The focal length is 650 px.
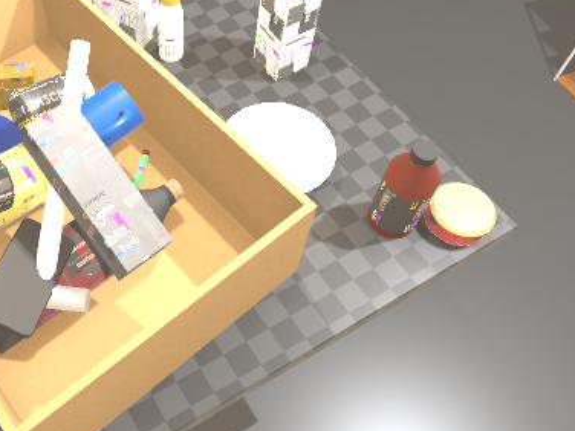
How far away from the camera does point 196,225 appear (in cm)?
90.6

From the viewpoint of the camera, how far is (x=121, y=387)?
0.698 metres

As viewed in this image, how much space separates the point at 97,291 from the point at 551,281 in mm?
1331

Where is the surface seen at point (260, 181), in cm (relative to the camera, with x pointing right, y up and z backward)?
(-3.3, 4.2, -79.4)

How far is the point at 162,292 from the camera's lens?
850mm

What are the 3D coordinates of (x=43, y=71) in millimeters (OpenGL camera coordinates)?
(-402, 239, -1012)

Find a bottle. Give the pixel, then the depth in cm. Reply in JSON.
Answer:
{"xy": [406, 191], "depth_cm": 84.4}

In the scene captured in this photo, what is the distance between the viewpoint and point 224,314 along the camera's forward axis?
2.584 ft

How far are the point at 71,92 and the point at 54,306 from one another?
0.855ft

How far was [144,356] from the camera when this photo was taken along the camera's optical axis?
681mm

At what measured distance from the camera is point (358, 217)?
951 mm

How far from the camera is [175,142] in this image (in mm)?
922

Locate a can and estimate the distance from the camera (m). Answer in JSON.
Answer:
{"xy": [459, 214], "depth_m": 0.933}

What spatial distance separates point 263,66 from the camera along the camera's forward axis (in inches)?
42.04
